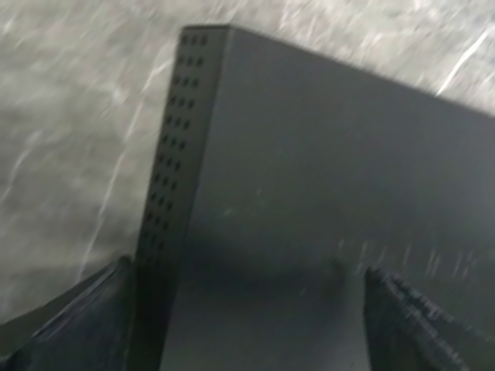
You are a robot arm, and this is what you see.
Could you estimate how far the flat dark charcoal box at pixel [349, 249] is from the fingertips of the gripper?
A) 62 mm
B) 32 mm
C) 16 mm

B) 32 mm

